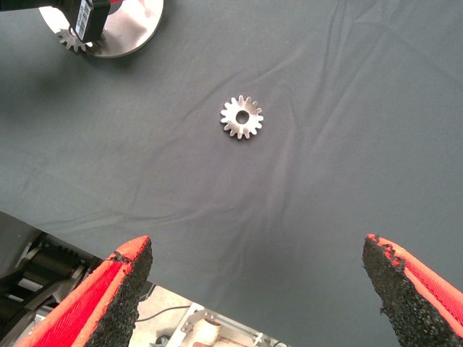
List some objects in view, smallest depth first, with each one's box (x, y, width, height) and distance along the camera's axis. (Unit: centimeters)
1. silver metal gear: [56, 27, 37, 26]; 30.3 cm
2. round metal plate: [40, 0, 123, 58]; 31.9 cm
3. silver metal gear: [221, 95, 42, 45]; 32.6 cm

